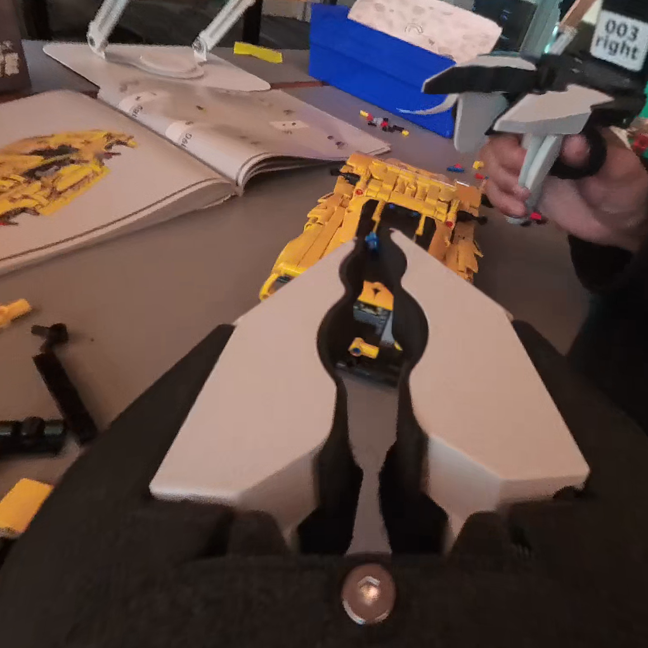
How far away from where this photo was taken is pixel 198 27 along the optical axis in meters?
3.323

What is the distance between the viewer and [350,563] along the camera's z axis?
2.19 inches

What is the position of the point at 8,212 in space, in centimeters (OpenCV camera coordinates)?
(-19.2, -7.3, 30.3)

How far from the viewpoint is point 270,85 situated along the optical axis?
0.622 m

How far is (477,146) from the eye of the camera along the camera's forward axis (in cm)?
29.2

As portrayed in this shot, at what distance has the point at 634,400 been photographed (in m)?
0.258

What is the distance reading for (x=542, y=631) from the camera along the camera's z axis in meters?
0.048

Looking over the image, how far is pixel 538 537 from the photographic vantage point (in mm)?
59

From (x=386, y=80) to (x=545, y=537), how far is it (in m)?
0.696

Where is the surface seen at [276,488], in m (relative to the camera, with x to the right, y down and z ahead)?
(-0.006, 0.023, 0.069)

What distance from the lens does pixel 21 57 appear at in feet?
1.379

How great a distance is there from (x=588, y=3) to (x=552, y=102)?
1.604 meters

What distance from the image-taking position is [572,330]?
0.334 meters

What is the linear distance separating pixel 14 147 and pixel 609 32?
1.422 ft

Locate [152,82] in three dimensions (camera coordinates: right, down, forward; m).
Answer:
(-0.168, -0.249, 0.460)
